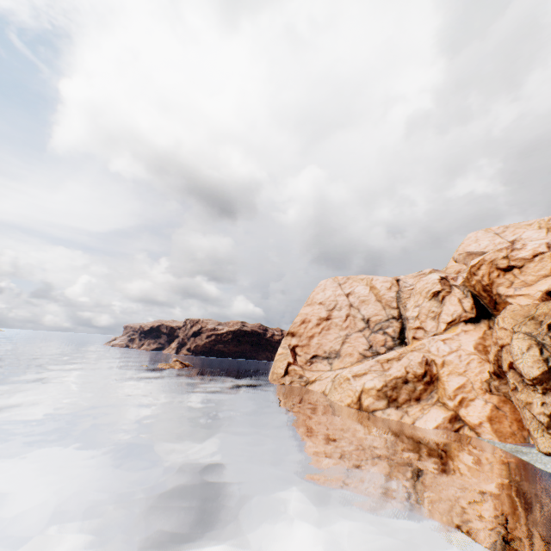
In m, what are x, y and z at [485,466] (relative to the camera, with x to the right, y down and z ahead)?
(16.69, 15.12, 21.84)

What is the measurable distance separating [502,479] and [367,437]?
10.2 metres

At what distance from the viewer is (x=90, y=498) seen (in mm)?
14172

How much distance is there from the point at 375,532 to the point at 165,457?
1392 cm

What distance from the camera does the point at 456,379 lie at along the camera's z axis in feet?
115

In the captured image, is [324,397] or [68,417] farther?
[324,397]

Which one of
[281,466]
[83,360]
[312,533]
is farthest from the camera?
[83,360]

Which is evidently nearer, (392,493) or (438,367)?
(392,493)

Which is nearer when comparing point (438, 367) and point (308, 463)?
point (308, 463)

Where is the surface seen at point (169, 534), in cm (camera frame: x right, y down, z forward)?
(-464, 1129, 1202)

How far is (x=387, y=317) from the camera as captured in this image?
6294 cm

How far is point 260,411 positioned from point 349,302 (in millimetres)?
43721

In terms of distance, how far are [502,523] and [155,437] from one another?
76.8 ft

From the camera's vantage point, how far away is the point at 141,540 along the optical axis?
11555 mm

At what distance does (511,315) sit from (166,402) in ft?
139

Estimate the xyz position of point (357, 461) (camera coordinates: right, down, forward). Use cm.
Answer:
(628, 1417, 2105)

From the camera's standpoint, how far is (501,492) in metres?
17.8

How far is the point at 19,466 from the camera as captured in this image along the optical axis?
16.8 metres

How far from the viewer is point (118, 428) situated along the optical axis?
80.1 ft

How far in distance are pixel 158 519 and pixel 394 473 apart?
15459 mm

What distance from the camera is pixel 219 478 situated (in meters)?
17.1

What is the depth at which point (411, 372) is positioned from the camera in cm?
3756

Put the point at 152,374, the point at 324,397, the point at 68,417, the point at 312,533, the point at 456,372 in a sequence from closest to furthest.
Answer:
1. the point at 312,533
2. the point at 68,417
3. the point at 456,372
4. the point at 324,397
5. the point at 152,374
